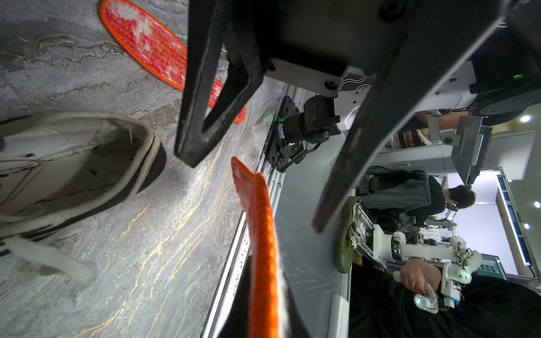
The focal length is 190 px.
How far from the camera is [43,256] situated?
128 mm

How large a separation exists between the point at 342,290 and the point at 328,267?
0.387 feet

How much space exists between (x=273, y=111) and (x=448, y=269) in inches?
28.68

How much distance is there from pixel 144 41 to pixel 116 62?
48 mm

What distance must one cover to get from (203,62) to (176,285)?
0.279 meters

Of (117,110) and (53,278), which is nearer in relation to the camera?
(53,278)

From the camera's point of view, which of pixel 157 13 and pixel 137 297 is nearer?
pixel 137 297

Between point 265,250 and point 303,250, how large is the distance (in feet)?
1.525

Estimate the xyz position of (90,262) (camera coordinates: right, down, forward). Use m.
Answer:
(-0.183, 0.101, 0.197)

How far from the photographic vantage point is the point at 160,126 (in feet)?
0.865

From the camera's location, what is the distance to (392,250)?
2.727ft

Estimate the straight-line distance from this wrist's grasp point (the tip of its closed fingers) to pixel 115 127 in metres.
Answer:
0.192

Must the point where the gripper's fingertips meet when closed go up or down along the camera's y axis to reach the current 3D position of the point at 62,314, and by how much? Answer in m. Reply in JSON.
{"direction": "down", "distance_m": 0.087}

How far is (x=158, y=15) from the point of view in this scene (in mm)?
282

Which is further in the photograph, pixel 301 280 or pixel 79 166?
pixel 301 280

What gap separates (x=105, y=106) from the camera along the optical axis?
22.1 centimetres

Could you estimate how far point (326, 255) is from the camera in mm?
572

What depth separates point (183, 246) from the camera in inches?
10.55

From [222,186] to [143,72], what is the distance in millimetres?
191

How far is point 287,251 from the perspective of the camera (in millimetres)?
437

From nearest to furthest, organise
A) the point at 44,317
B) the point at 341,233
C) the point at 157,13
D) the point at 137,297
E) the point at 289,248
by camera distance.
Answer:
the point at 44,317 → the point at 137,297 → the point at 157,13 → the point at 289,248 → the point at 341,233

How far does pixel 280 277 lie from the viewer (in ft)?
0.209

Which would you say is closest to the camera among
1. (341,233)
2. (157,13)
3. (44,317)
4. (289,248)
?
(44,317)

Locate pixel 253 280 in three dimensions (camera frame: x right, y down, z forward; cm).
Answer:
(-0.4, 3.9, 6.5)

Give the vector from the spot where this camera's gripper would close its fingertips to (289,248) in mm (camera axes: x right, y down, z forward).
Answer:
(55, 144, 347)

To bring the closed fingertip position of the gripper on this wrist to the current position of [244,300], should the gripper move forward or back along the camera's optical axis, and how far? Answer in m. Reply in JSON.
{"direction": "back", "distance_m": 0.032}

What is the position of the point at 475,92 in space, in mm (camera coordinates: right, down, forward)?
(274, -82, 247)
